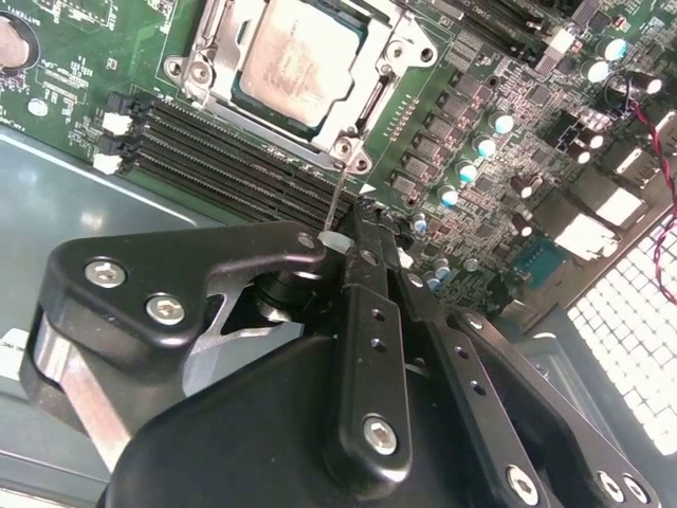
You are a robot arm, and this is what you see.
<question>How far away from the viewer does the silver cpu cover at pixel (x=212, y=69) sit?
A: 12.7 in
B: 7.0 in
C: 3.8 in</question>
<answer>B</answer>
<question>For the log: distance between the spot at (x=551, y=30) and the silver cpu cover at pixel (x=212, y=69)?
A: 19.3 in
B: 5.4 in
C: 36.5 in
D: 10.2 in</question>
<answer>B</answer>
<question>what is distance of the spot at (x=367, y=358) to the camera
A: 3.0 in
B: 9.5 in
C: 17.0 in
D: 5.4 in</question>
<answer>A</answer>
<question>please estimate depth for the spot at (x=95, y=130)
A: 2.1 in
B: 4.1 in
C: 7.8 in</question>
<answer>C</answer>
